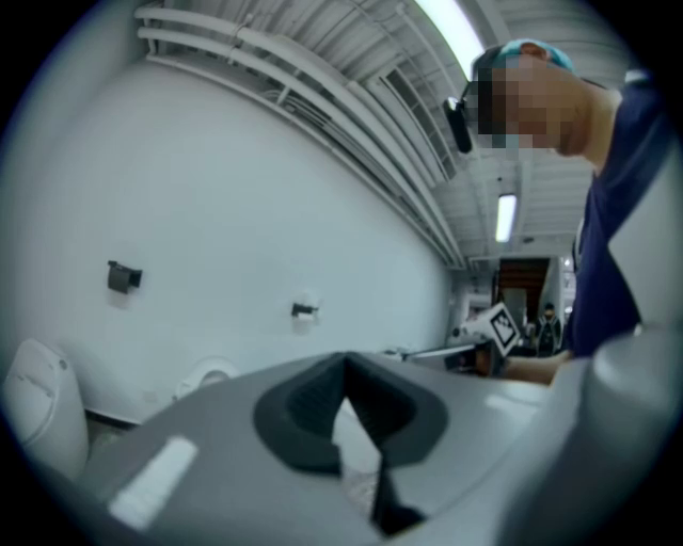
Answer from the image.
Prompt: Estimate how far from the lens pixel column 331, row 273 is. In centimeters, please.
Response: Estimated at 132.5 centimeters.

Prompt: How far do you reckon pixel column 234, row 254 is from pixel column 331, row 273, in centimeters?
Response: I'd say 73.7 centimeters.

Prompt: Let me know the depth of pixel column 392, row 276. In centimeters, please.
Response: Approximately 195.4 centimeters.

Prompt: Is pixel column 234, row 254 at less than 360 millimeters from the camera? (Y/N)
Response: N

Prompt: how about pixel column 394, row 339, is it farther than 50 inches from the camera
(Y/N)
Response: Y

